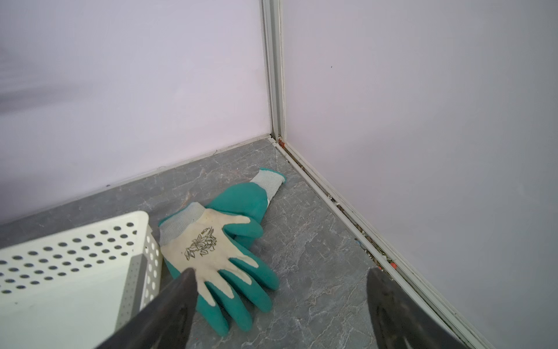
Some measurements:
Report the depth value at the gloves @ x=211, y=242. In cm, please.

About 27.3 centimeters.

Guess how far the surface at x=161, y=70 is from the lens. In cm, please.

The surface at x=161, y=70 sits about 37.4 centimeters away.

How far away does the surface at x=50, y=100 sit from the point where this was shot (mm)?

Roughly 326 millimeters from the viewpoint.

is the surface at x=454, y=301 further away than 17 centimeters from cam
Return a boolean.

True

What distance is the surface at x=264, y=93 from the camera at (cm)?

Somewhere near 49.2 centimeters.

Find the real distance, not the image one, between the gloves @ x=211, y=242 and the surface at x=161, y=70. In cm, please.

I get 31.8 centimeters.

